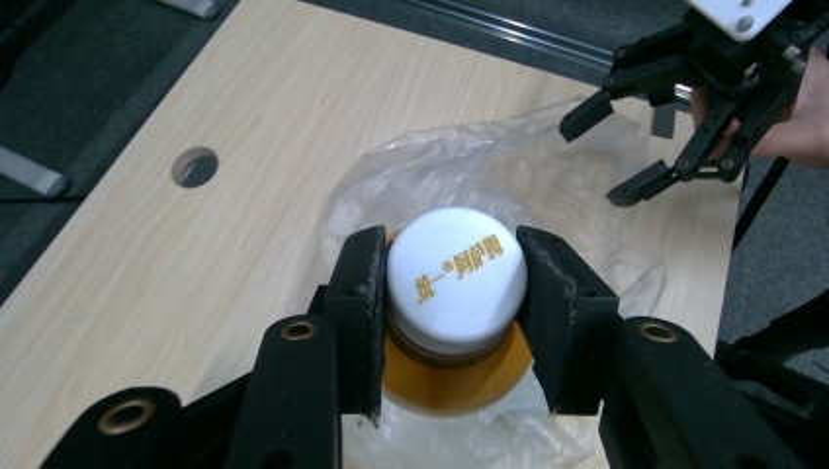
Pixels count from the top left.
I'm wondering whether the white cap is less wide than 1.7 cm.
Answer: No
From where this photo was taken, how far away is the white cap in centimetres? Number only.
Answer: 9.0
